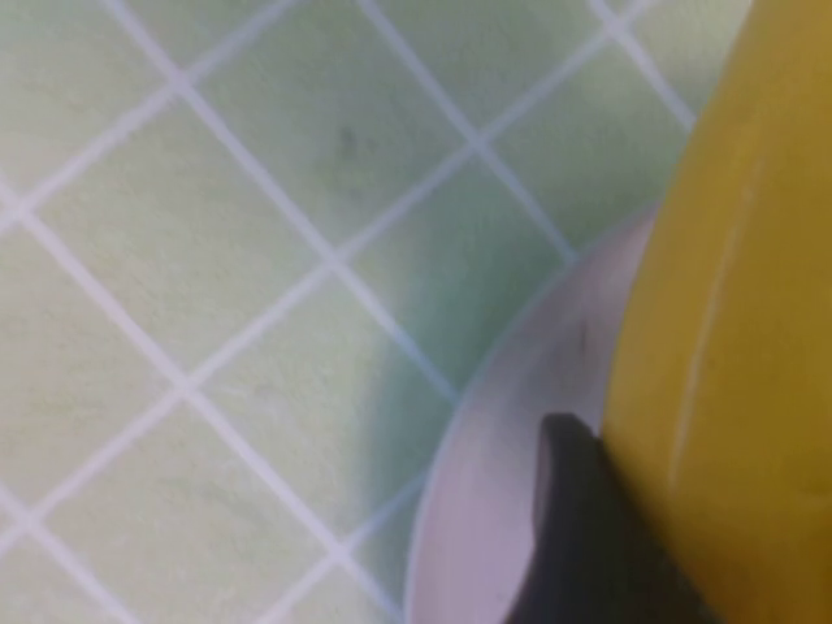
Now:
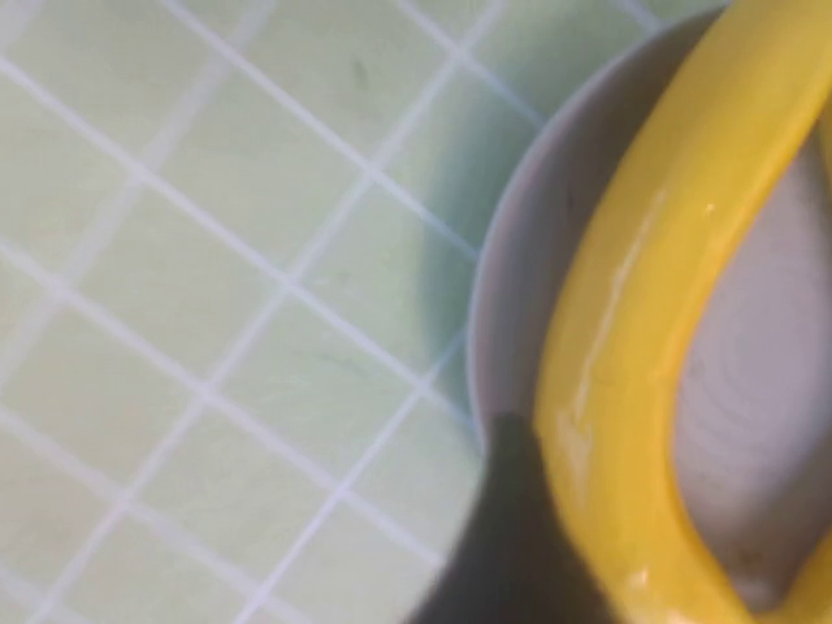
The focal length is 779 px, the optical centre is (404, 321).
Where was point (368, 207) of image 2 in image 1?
[320, 307]
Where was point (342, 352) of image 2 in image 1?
[244, 490]
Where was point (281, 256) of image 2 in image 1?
[189, 349]
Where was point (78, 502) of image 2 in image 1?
out of view
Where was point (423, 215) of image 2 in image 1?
[389, 328]
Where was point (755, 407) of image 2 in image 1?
out of view
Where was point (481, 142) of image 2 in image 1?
[481, 256]
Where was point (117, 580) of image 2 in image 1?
out of view
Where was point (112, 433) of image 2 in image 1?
out of view
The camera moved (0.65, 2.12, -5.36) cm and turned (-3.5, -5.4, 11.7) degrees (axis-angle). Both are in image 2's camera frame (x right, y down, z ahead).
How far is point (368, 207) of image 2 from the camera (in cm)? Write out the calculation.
Match in image 1: (320, 307)
Lens distortion: small
With the camera's turn undone = (320, 307) rotated by (3.5, 5.4, -11.7) degrees = (387, 270)
Disparity in y = 270 - 207 = 63 px
Pixels from centre = 270 - 321 = -51 px
Depth = (focal length * move down - pixels from centre * move ahead) / disparity = (779 * 2.12 - (-51) * (-5.36)) / 63 = (1651.48 - 273.36) / 63 = 1378.12 / 63 = 21.9 cm
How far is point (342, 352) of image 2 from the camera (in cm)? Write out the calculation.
Match in image 1: (244, 490)
Lens distortion: small
With the camera's turn undone = (244, 490) rotated by (3.5, 5.4, -11.7) degrees = (352, 460)
Disparity in y = 460 - 352 = 108 px
Pixels from centre = 460 - 321 = 139 px
Depth = (focal length * move down - pixels from centre * move ahead) / disparity = (779 * 2.12 - 139 * (-5.36)) / 108 = (1651.48 - (-745.04)) / 108 = 2396.52 / 108 = 22.2 cm
